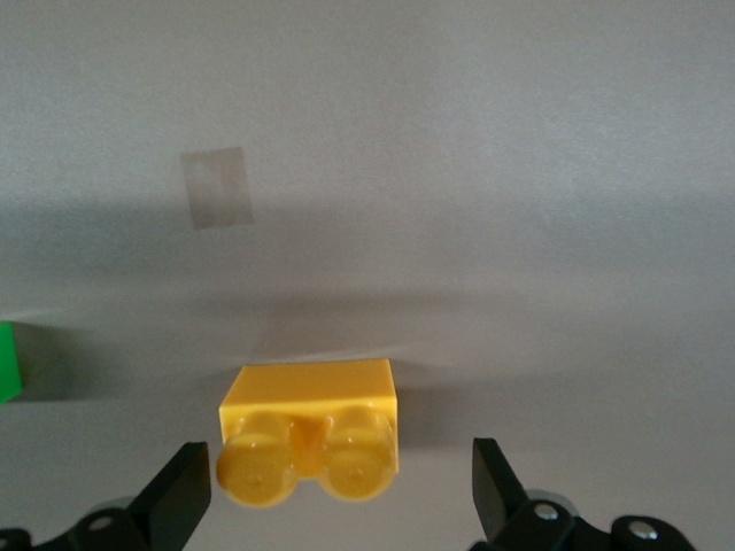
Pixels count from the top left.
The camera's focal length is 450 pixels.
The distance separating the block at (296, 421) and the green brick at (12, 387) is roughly 0.121 meters.
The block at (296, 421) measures 0.059 meters across.
